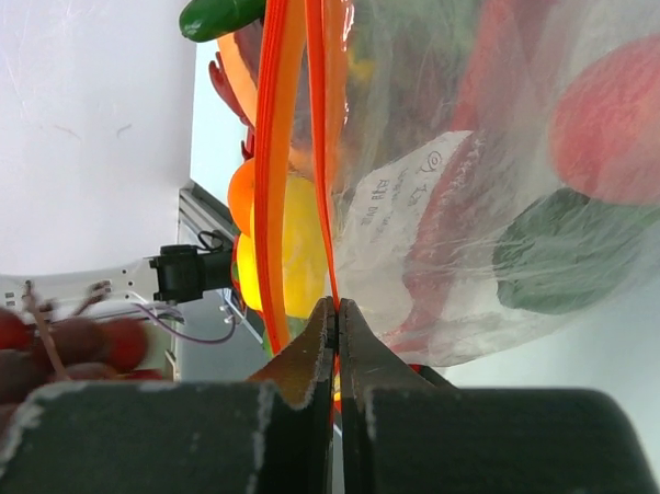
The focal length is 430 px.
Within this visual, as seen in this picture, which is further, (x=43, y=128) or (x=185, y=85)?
(x=185, y=85)

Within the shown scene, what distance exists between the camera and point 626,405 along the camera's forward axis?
27.5 centimetres

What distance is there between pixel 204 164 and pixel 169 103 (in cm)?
16.2

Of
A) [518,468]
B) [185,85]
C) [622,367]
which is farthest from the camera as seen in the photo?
[185,85]

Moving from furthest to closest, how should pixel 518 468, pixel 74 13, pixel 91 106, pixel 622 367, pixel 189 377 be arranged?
1. pixel 189 377
2. pixel 91 106
3. pixel 74 13
4. pixel 622 367
5. pixel 518 468

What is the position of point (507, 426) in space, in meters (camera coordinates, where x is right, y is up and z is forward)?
(0.014, -0.014, 0.033)

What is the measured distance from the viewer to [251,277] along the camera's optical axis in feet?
1.322

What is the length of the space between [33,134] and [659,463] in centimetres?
95.8

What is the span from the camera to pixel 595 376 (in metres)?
0.290

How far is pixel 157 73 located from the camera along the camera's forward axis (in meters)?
0.846

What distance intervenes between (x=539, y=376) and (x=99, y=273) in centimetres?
53.1

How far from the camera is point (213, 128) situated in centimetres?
78.6

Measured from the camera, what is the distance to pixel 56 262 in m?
0.886

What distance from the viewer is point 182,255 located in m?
0.653

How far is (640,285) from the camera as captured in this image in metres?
0.265

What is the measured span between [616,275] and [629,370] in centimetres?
6.3

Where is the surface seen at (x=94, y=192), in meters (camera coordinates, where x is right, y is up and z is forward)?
(-0.470, 0.110, 0.872)

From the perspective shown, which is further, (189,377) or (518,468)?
(189,377)

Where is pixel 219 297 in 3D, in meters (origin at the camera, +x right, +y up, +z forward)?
(-0.209, -0.094, 0.824)

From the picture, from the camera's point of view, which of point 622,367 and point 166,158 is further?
point 166,158

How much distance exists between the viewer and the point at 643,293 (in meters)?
0.264

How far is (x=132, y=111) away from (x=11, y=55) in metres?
0.194

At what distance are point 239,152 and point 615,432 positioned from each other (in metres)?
0.705
